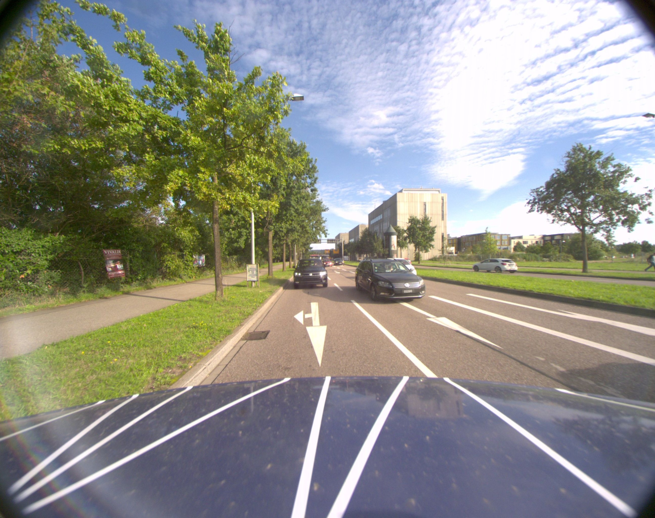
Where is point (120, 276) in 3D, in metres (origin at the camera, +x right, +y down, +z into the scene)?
(-8.89, 0.63, 9.84)

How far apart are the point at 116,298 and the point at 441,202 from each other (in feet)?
288

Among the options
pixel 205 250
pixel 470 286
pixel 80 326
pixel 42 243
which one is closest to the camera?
pixel 80 326

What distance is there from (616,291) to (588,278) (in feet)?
42.4

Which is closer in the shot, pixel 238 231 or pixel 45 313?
pixel 45 313

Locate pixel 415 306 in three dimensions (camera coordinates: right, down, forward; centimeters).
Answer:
(294, 150, 778)

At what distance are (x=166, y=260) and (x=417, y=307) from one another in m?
12.9

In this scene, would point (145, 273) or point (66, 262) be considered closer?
point (66, 262)

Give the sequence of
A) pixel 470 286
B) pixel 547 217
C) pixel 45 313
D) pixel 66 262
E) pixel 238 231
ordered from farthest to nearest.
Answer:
pixel 547 217, pixel 238 231, pixel 470 286, pixel 66 262, pixel 45 313

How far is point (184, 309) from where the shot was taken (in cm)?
719

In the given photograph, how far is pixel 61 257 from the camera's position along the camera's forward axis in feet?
24.7

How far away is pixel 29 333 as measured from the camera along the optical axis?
506cm

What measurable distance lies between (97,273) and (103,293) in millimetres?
805

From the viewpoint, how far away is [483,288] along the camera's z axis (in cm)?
1013

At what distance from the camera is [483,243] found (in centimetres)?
2977

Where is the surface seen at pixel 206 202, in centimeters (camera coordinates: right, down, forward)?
(-332, -158, 623)

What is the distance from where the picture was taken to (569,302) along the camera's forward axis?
266 inches

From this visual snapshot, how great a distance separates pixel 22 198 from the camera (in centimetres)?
686

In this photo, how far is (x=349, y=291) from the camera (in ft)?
38.3

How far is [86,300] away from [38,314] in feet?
5.12

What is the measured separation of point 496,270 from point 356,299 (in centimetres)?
2061

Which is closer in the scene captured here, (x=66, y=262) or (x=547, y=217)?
(x=66, y=262)

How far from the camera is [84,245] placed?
867cm
